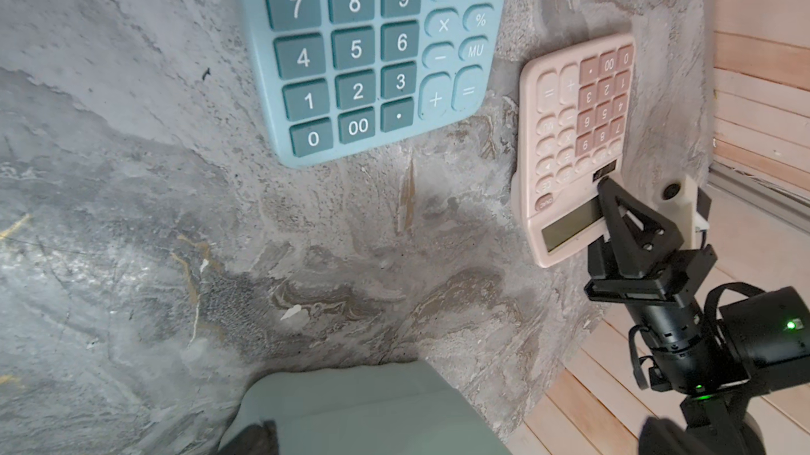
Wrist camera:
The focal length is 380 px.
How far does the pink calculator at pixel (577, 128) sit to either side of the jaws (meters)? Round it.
0.09 to the right
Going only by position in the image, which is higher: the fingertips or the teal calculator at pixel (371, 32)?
the teal calculator at pixel (371, 32)
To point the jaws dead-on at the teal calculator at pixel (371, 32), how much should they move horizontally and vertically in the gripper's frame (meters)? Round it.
0.04 to the left, then 0.08 up
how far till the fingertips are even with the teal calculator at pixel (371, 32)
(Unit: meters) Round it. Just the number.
0.11
